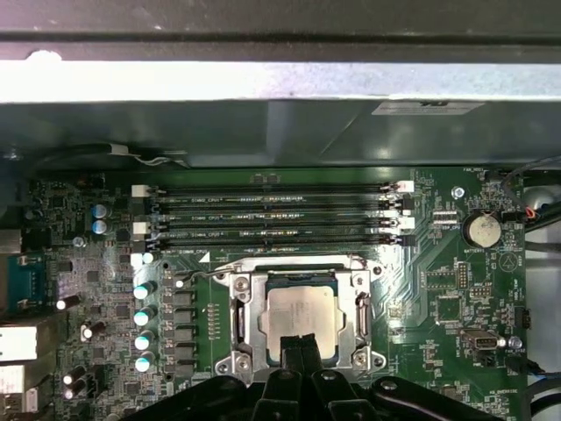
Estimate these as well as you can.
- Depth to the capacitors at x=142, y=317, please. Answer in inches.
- Its depth is about 7.7in.
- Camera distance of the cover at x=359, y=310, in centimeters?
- It's about 20.5cm away.
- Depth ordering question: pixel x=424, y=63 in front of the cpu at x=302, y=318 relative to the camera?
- Yes.
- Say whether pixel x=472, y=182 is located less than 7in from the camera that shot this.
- No.
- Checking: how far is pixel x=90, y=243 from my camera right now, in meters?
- 0.203m, roughly.
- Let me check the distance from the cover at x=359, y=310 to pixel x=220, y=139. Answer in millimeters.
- Somewhere around 129mm.
